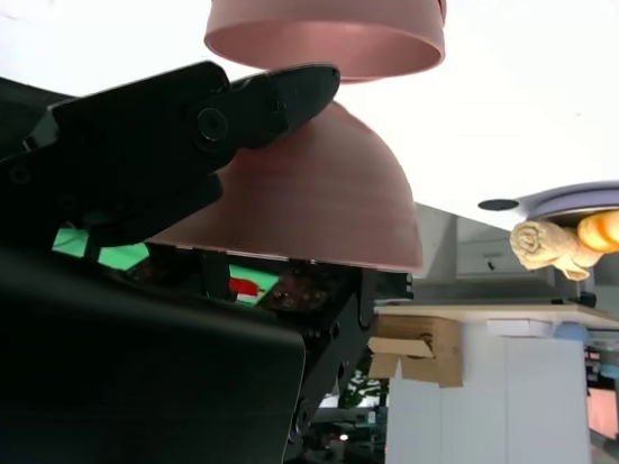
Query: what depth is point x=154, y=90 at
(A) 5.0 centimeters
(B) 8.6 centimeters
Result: B
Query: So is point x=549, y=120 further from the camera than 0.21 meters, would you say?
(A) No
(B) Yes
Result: B
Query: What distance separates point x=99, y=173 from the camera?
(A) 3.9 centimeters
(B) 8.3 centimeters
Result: B
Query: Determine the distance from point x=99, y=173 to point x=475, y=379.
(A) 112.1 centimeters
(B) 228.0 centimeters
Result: B
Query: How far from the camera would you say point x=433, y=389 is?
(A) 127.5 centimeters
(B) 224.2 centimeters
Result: B
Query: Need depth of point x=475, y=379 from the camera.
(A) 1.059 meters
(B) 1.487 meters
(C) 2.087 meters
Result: C
